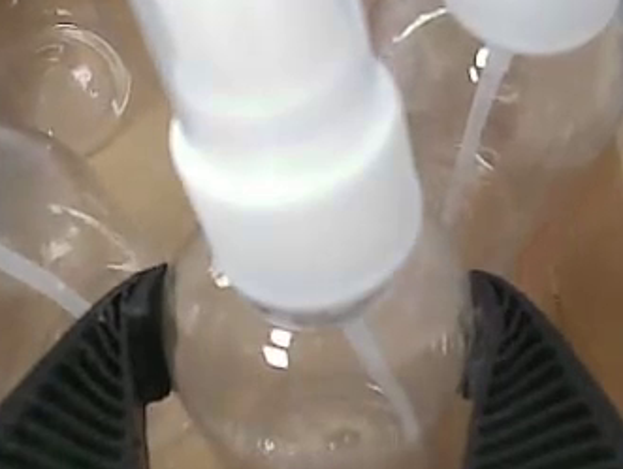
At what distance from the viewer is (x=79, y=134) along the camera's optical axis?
0.23 m

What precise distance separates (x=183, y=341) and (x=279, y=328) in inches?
0.68

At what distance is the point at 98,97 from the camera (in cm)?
23.1

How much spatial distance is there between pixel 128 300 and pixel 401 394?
1.58 inches

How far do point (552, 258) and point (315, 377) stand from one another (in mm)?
122

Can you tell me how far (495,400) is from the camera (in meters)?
0.10

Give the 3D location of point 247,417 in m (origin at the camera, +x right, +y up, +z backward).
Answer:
(-0.008, -0.024, -0.115)

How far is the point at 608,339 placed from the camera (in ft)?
0.62

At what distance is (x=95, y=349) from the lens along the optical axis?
4.44 inches

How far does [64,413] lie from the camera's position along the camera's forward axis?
0.10 metres

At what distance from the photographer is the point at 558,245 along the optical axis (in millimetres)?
213

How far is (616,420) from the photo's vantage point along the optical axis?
3.96 inches

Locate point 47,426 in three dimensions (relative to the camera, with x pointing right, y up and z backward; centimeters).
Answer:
(-3.0, -2.1, -10.0)

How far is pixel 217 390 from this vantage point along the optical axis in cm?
11.5

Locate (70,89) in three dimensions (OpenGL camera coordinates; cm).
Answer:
(-6.5, 3.9, -23.0)

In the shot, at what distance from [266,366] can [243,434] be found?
13 millimetres
